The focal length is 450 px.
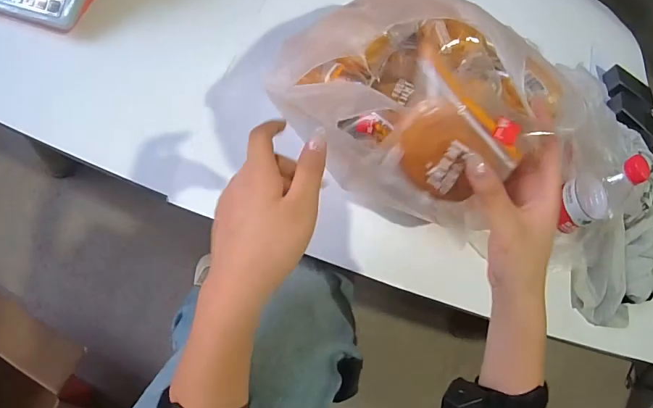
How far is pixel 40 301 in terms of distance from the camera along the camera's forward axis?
748 mm

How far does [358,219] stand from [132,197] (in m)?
0.59

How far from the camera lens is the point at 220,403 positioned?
27.5 cm

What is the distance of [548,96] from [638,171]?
13.7 cm

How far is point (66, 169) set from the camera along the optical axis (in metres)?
0.86

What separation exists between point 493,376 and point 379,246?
23.2 cm

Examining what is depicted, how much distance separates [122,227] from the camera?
2.837 feet

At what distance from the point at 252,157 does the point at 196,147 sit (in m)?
0.21

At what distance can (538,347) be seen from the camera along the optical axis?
31.2 centimetres

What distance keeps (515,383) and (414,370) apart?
0.57 meters

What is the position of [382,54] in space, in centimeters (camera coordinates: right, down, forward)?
(5.9, -15.1, 43.3)

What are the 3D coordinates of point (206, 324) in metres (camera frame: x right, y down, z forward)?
(-0.078, 0.080, 0.279)

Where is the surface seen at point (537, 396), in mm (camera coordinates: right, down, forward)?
(178, 163, 319)

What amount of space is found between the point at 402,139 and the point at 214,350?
7.61 inches

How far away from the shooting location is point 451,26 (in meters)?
0.44

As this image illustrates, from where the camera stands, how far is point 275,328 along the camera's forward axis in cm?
34.4

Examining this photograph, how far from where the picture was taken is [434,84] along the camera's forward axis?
0.29 meters

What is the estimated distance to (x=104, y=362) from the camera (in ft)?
2.45
